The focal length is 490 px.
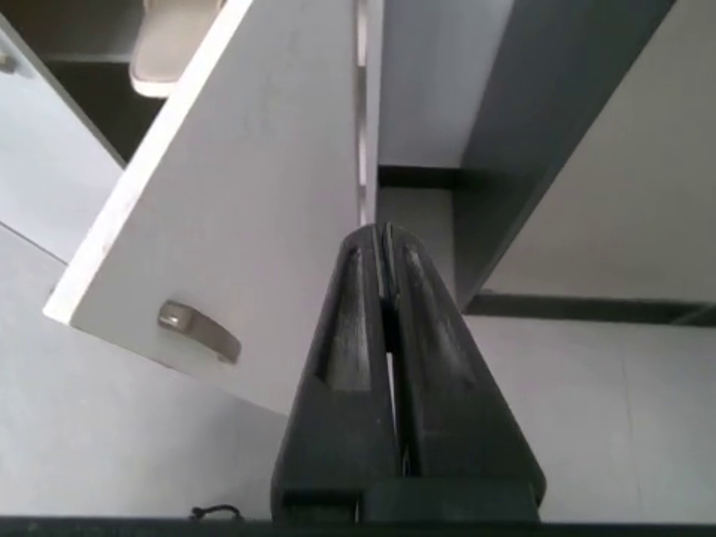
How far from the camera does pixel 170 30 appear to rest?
460 millimetres

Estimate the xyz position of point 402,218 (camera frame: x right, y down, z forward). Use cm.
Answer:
(10.0, -11.8, 114.7)

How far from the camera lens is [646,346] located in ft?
3.309

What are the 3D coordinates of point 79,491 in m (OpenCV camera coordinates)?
(-0.534, 0.428, 0.917)

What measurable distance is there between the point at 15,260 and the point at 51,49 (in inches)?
28.69

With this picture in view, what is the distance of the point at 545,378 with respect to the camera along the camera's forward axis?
0.983 m

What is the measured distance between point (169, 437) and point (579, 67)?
0.910 m

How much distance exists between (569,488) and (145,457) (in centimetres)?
82.2

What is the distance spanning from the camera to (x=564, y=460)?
956mm

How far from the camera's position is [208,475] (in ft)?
3.071

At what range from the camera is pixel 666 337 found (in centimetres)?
101.4

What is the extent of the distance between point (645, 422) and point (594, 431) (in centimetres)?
10.4

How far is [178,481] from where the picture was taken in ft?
3.060

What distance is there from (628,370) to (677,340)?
124 mm

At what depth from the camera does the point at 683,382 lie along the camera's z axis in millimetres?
993

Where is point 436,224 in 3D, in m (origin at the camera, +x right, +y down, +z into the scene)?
(0.181, -0.104, 1.151)

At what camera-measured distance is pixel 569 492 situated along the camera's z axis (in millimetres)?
946
